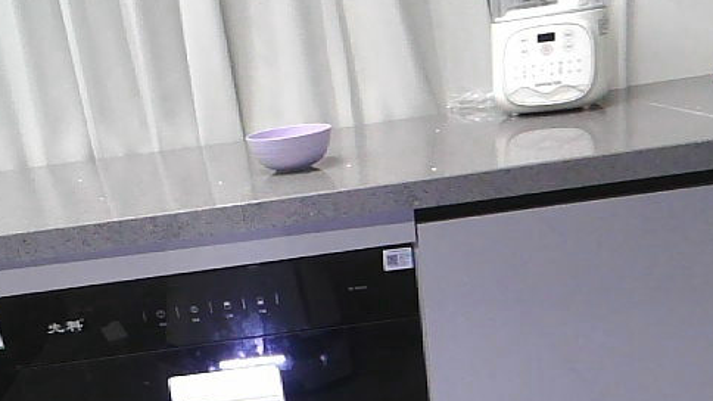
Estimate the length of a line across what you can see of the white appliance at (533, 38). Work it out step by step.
Physical size ≈ 19.5 cm
Opposite edges: (491, 42), (608, 33)
Size in the image = √((608 − 491)² + (42 − 33)²) = 117 px
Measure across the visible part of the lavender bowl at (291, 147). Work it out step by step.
Physical size ≈ 11.6 cm
Opposite edges: (253, 154), (329, 141)
Size in the image = √((329 − 253)² + (154 − 141)²) = 77 px
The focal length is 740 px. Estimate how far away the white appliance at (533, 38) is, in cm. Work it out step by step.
Depth = focal length × physical size / size in the image = 740 × 19.5 / 117 = 123.3 cm
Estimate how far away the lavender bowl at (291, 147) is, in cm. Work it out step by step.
Depth = focal length × physical size / size in the image = 740 × 11.6 / 77 = 111.5 cm
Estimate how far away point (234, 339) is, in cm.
105.6
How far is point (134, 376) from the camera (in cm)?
107.4
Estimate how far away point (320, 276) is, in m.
1.023
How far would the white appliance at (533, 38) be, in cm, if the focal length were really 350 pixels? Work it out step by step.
Depth = focal length × physical size / size in the image = 350 × 19.5 / 117 = 58.3 cm
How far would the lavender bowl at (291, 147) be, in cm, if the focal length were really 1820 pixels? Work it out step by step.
Depth = focal length × physical size / size in the image = 1820 × 11.6 / 77 = 274.2 cm
